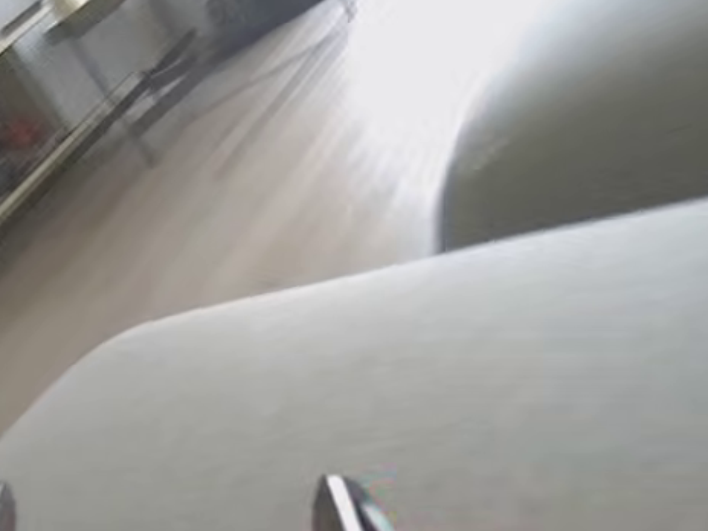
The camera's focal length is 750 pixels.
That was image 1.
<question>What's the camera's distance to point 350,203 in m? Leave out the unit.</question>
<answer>1.4</answer>
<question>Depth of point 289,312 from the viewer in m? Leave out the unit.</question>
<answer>0.4</answer>
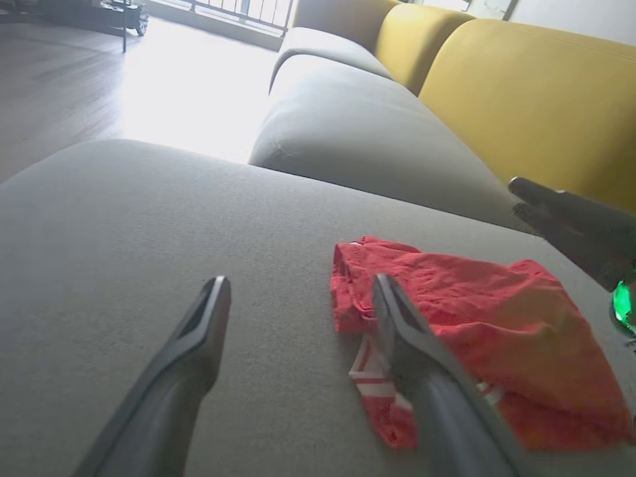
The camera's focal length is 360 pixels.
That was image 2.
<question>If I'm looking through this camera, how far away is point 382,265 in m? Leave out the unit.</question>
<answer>0.3</answer>
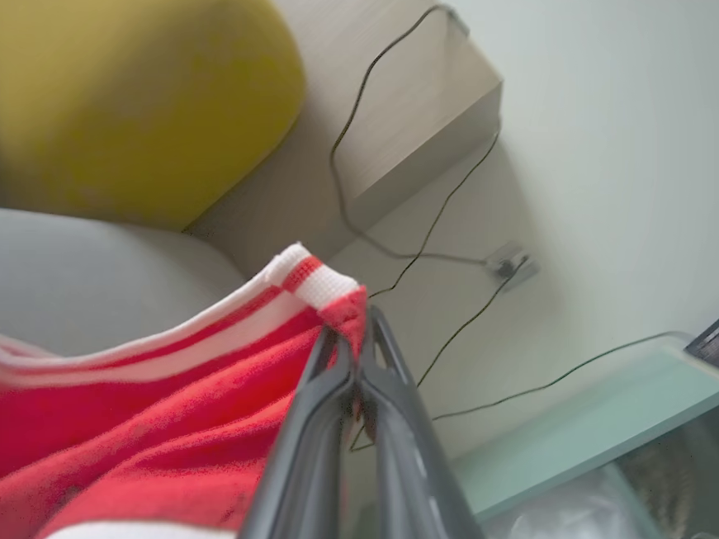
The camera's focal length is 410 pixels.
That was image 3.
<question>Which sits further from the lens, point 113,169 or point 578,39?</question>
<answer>point 578,39</answer>
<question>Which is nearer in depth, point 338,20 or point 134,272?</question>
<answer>point 134,272</answer>
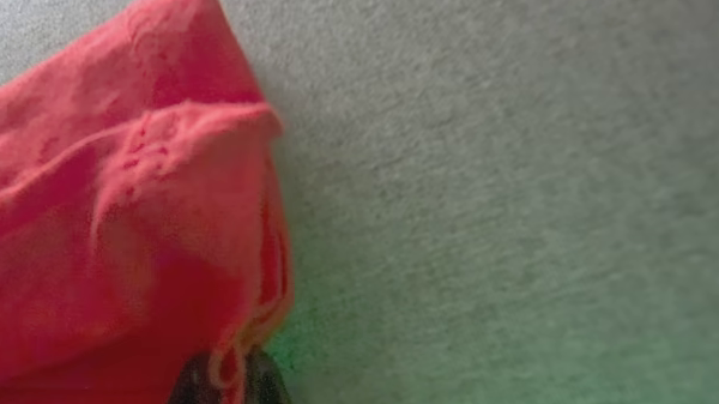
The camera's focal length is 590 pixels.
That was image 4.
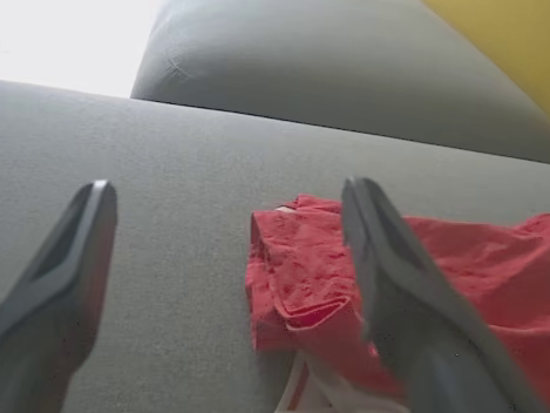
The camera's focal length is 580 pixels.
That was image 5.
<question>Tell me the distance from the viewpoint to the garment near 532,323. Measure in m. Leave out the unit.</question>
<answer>0.3</answer>
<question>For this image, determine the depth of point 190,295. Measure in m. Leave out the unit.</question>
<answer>0.3</answer>
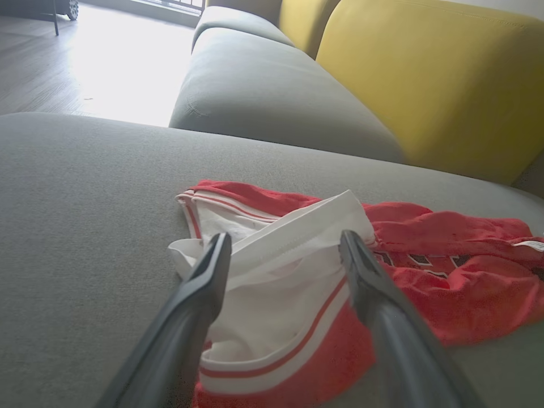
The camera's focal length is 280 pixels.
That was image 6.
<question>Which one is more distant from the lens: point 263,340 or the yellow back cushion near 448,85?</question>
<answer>yellow back cushion near 448,85</answer>
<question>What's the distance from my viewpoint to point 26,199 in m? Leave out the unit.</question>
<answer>0.2</answer>
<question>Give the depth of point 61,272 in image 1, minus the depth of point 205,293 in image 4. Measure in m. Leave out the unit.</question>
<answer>1.8</answer>
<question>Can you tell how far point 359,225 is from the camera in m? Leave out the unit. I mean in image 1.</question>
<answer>1.3</answer>
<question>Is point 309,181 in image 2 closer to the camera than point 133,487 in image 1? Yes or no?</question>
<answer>No</answer>
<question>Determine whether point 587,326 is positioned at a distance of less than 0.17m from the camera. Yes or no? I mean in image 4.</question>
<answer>Yes</answer>
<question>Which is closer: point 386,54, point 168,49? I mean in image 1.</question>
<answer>point 386,54</answer>
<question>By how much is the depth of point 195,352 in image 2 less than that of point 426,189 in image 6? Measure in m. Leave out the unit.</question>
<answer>0.3</answer>
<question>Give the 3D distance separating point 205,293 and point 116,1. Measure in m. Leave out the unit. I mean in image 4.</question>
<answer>0.1</answer>
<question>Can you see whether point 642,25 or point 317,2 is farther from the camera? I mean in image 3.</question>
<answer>point 642,25</answer>
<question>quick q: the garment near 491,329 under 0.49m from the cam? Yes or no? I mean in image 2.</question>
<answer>Yes</answer>
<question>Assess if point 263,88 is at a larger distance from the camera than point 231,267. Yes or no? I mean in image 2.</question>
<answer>Yes</answer>
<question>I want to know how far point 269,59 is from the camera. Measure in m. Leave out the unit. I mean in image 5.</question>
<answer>0.7</answer>
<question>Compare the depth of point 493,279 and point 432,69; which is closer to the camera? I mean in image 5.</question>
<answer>point 493,279</answer>
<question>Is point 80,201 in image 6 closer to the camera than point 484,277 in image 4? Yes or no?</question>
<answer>No</answer>
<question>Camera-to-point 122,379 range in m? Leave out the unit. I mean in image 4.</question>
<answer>0.1</answer>
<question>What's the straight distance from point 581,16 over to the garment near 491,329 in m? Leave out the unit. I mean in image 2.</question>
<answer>1.4</answer>
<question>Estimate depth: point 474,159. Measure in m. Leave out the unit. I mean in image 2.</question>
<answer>0.9</answer>
